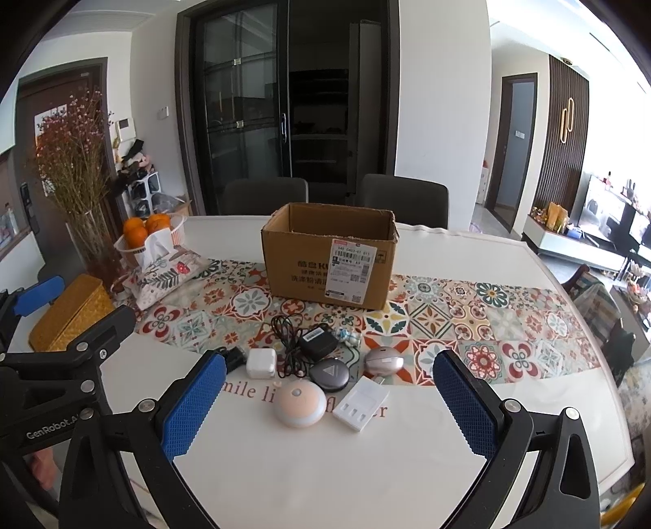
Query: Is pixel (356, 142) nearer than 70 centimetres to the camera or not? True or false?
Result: False.
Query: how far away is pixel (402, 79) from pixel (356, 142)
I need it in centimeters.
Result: 60 centimetres.
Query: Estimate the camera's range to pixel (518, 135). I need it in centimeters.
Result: 243 centimetres.
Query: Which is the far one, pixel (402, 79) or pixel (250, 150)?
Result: Pixel (250, 150).
